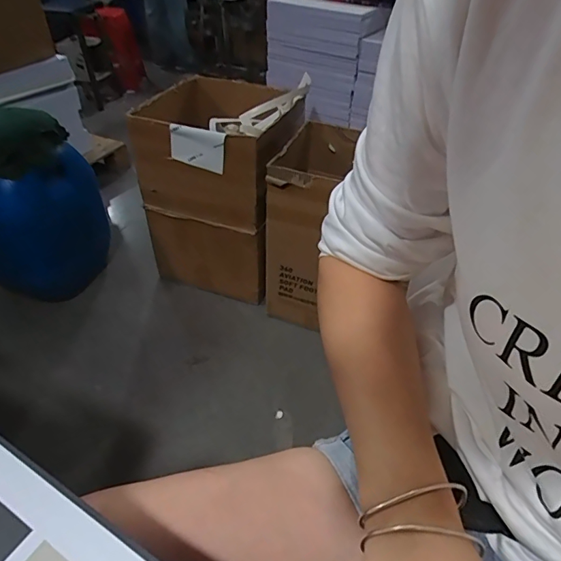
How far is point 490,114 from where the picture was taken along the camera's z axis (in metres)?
0.199

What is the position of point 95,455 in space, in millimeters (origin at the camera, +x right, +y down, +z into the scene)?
(-445, 422, 1042)

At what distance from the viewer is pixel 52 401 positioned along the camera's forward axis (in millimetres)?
1134

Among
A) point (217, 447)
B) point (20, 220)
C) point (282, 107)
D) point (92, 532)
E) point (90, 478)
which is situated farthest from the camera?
point (20, 220)

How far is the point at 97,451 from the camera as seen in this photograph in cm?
105.2

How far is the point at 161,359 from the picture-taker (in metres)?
1.288

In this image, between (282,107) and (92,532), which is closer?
(92,532)

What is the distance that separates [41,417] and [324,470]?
39.77 inches

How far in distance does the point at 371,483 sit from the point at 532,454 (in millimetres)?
89

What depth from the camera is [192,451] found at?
1.093 m

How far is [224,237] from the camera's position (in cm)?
131.5

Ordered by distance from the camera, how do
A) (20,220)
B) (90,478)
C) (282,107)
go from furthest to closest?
1. (20,220)
2. (282,107)
3. (90,478)

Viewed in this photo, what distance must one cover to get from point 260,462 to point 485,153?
0.319 meters

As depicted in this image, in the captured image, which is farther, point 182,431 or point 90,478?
point 182,431

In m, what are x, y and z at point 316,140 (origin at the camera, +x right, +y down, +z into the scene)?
(0.108, -0.415, 1.269)

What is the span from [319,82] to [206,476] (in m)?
1.376

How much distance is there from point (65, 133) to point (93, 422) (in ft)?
2.772

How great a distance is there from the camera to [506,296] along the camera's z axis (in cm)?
20.8

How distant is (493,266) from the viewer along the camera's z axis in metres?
0.212

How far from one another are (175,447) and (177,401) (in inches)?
5.04

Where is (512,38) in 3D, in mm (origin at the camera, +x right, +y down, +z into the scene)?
(101, -105, 186)

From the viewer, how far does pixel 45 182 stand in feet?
4.296

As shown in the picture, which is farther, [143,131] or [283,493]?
[143,131]
